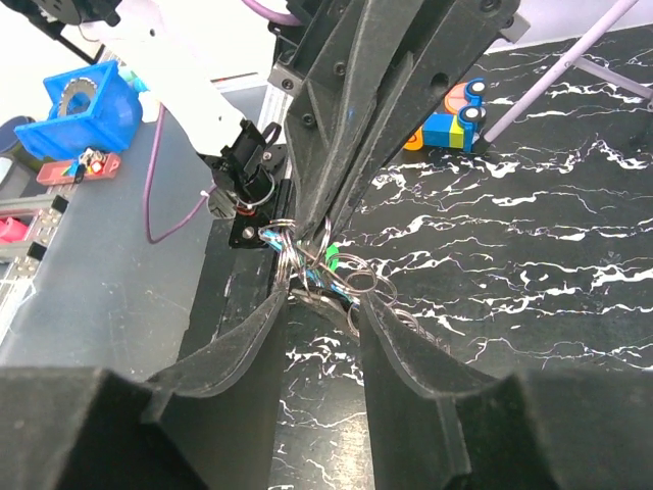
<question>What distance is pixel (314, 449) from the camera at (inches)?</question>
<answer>About 18in.</answer>
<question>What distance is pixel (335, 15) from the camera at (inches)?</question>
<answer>About 7in.</answer>
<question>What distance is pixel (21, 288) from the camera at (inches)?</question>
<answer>About 29in.</answer>
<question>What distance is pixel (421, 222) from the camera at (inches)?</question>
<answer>About 22in.</answer>
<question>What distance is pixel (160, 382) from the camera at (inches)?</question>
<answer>About 3in.</answer>
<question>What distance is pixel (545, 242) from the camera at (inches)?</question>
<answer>About 19in.</answer>
